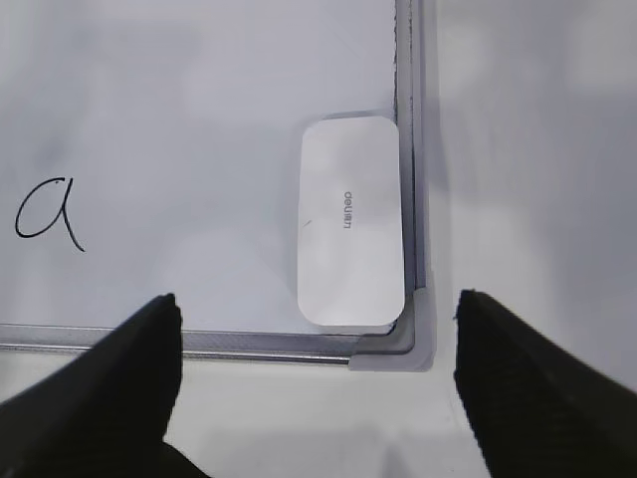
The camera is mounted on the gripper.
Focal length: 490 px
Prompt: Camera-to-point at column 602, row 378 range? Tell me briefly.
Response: Approximately 8.1 cm.

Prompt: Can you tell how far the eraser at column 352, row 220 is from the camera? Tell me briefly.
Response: Estimated at 31.6 cm.

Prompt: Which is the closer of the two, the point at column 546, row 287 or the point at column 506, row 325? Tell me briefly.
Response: Looks like the point at column 506, row 325.

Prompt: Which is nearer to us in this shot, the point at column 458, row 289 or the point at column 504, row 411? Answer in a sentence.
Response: The point at column 504, row 411 sits closer.

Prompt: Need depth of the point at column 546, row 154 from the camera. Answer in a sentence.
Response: The depth is 31.3 cm.

